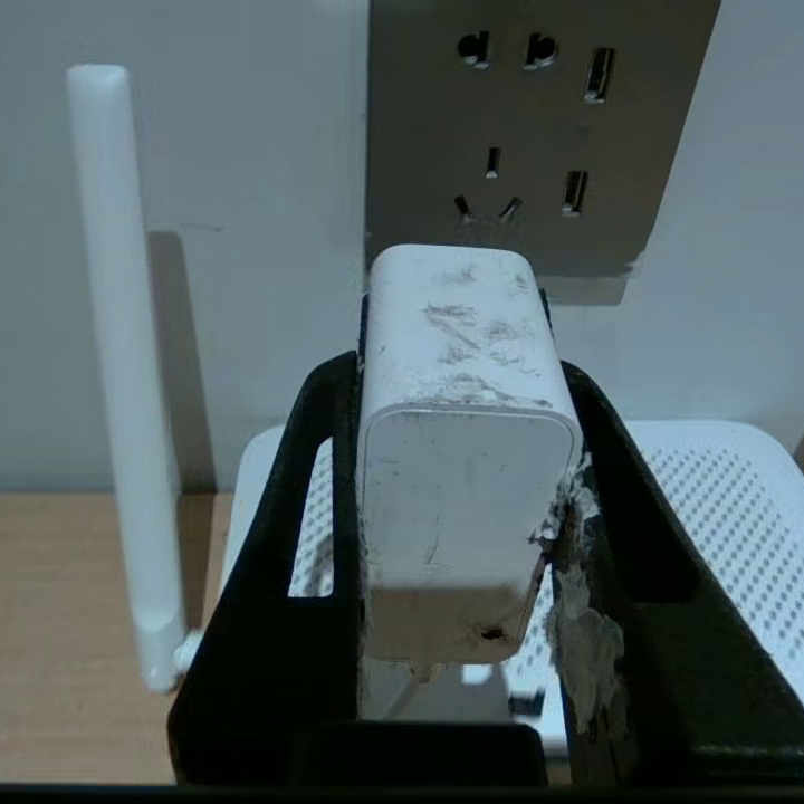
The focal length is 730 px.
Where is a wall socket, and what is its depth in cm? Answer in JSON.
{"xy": [529, 93], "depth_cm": 19.3}
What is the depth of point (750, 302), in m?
0.249
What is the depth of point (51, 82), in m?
0.196
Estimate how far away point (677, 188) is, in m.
0.221
